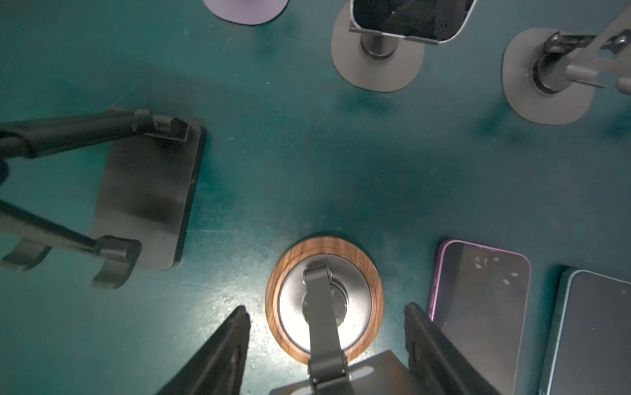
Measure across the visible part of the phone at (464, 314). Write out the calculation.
Actual size ≈ 7.9 cm
Endpoints: (428, 309), (523, 323)
Apparent size = √((523 − 428)² + (323 − 309)²) = 96 px
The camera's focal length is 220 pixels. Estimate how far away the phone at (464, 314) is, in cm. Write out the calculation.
Depth = focal length × actual size ÷ apparent size = 220 × 7.9 ÷ 96 = 18.1 cm
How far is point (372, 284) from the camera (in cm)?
17.4
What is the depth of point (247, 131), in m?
0.191
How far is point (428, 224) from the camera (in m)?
0.187
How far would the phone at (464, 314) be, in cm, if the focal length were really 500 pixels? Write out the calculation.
Depth = focal length × actual size ÷ apparent size = 500 × 7.9 ÷ 96 = 41.1 cm
